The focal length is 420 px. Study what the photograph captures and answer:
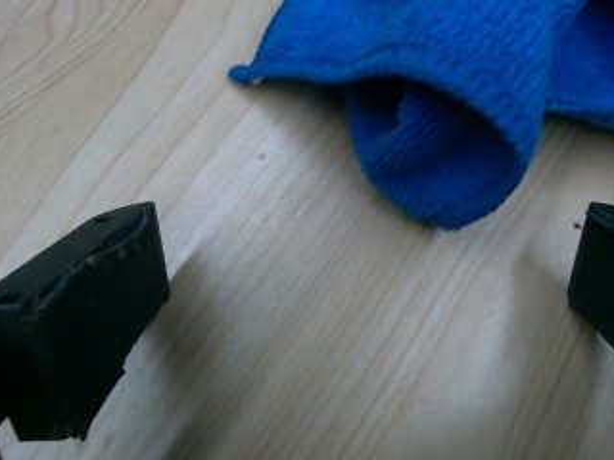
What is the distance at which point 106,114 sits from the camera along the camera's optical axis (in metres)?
0.12

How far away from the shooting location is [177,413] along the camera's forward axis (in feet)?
0.29

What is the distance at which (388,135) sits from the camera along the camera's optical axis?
9.4 centimetres

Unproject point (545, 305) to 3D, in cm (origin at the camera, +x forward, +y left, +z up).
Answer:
(9.1, -5.5, -1.7)

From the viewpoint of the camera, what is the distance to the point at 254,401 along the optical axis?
0.09 m

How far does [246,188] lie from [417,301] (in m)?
0.05

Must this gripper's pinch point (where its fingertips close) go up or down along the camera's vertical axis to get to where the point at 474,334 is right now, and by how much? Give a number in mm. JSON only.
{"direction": "down", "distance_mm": 21}

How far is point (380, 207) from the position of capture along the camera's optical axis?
0.10 meters

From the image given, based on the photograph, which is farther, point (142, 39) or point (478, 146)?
point (142, 39)

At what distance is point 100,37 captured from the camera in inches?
5.17

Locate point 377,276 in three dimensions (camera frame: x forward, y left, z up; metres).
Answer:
(0.097, -0.017, -0.011)

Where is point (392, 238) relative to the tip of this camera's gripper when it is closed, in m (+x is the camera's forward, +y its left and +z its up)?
(-0.010, -0.003, 0.000)

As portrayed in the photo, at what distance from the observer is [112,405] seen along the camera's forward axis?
3.54 inches

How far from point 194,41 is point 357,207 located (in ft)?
0.24

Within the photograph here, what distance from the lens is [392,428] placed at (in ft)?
0.28

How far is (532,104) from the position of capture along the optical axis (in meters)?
0.08

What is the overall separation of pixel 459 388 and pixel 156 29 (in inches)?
5.18

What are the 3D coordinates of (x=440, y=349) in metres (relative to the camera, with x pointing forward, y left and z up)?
(0.089, -0.029, -0.026)

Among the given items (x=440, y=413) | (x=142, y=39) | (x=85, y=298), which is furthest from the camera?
(x=142, y=39)

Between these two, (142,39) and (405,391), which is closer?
(405,391)

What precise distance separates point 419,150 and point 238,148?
0.05 metres

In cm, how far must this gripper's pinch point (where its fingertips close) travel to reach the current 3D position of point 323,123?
3.4

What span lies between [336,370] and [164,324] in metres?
0.04

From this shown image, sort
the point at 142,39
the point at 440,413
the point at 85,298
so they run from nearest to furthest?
the point at 85,298 → the point at 440,413 → the point at 142,39

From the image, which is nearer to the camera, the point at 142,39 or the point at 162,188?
the point at 162,188

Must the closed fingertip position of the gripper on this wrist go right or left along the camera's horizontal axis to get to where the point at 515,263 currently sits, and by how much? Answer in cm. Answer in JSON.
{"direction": "right", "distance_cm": 3.1}

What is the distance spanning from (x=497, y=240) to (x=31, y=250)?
0.11 meters
